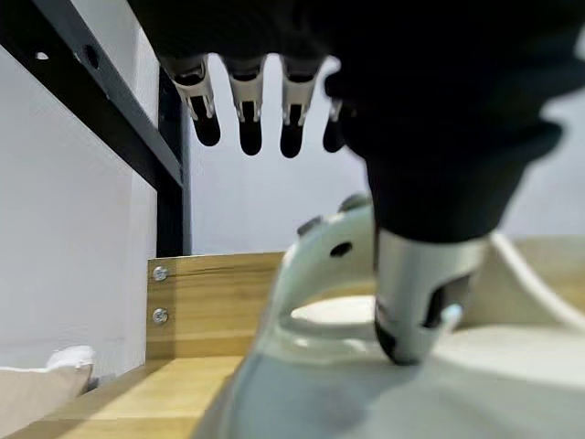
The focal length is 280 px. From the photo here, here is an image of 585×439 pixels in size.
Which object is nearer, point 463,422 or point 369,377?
point 463,422

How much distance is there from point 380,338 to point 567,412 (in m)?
0.04

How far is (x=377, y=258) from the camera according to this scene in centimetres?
6.3

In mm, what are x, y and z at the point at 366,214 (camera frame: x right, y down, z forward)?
(27, -9, 114)

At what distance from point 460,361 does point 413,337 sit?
26mm

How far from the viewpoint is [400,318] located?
6.6 centimetres

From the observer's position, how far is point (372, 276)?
5.26 inches

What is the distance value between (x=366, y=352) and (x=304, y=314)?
0.04 m

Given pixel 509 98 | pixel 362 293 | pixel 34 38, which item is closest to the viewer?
pixel 509 98

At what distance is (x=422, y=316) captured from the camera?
64 millimetres

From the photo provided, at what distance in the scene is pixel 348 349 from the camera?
0.10 metres

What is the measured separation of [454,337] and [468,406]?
3.6 cm

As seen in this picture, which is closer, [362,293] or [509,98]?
[509,98]

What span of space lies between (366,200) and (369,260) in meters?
0.03

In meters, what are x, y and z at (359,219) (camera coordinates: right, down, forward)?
(0.025, -0.008, 0.117)

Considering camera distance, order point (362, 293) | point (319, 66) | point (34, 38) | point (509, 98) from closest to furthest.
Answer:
point (509, 98) → point (319, 66) → point (34, 38) → point (362, 293)

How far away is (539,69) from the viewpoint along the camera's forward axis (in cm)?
3.4

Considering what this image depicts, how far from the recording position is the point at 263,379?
0.08 metres

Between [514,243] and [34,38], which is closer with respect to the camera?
[34,38]

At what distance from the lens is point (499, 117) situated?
3.3cm

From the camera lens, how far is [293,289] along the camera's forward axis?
0.423ft

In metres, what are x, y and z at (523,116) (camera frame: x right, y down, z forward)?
(0.029, -0.015, 0.036)
